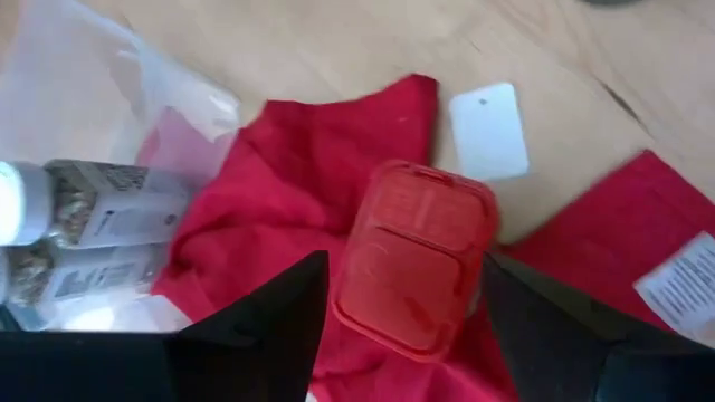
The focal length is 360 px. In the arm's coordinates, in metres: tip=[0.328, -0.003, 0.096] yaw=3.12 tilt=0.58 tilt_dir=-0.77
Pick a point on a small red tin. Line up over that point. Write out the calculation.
Small red tin: pixel (413, 257)
Where the gripper would land: (408, 262)
Offset right in the picture ~ 0.001 m
Offset up in the picture ~ 0.002 m
Picture right, in the arm's axes = (cos(yaw), sin(yaw)) = (cos(3.12), sin(3.12)) = (-1.000, 0.022)
Picture up, in the arm's axes = (-sin(yaw), cos(yaw)) = (-0.022, -1.000)
Move = offset right * picture right + offset up * picture up = 0.001 * (-1.000, 0.022) + 0.002 * (-0.022, -1.000) = (-0.001, -0.002) m
New position = tip + move = (0.328, -0.003) + (-0.001, -0.002) = (0.327, -0.005) m
Length of the move = sqrt((-0.001)**2 + (-0.002)**2) = 0.002 m
Already lined up (within 0.02 m)? 0.002 < 0.02, so yes
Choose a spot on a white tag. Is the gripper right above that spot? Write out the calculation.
White tag: pixel (489, 132)
Where the gripper would land: (408, 262)
Offset right in the picture ~ 0.017 m
Offset up in the picture ~ 0.061 m
Picture right, in the arm's axes = (cos(yaw), sin(yaw)) = (cos(3.12), sin(3.12)) = (-1.000, 0.022)
Picture up, in the arm's axes = (-sin(yaw), cos(yaw)) = (-0.022, -1.000)
Move = offset right * picture right + offset up * picture up = 0.017 * (-1.000, 0.022) + 0.061 * (-0.022, -1.000) = (-0.018, -0.061) m
New position = tip + move = (0.328, -0.003) + (-0.018, -0.061) = (0.310, -0.064) m
Length of the move = sqrt((-0.018)**2 + (-0.061)**2) = 0.064 m
Lined up (within 0.02 m)? 0.064 >= 0.02, so no
